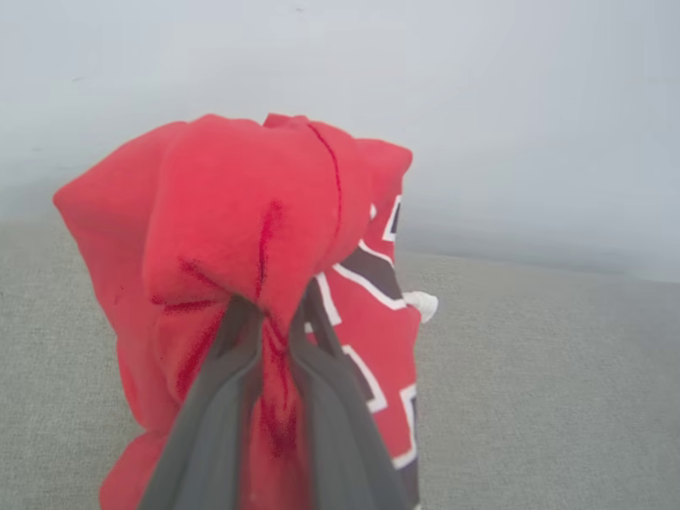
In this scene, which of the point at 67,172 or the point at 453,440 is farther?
the point at 67,172

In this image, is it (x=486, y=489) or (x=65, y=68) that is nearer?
(x=486, y=489)

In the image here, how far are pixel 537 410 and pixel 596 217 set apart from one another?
1.237ft

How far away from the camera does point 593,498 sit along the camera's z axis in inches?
14.20

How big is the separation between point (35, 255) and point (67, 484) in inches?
7.59

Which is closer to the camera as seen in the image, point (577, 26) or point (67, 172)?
point (577, 26)

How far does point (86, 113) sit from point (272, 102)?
214 mm

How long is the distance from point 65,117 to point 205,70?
0.597 feet

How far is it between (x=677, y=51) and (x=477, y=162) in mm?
217

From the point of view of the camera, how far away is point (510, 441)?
36.5 centimetres

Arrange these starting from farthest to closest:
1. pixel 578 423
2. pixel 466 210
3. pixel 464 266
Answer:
pixel 466 210
pixel 464 266
pixel 578 423

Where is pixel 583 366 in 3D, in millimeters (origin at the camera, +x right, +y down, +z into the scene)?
(248, 115, 448)

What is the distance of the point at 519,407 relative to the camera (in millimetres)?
388

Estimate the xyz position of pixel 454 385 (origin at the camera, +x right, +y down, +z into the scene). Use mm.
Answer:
(100, 116, 378)

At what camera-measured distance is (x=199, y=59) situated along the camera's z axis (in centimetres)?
40.8

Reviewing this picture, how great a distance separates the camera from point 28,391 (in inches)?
10.48

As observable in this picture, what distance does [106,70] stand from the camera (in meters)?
0.408

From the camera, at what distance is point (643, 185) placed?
599 mm

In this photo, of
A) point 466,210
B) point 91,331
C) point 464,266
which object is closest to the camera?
point 91,331

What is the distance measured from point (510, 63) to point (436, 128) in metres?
0.097

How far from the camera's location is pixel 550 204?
0.619 metres

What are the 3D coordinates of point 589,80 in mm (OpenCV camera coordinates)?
(261, -184, 463)

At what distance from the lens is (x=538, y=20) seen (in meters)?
0.408
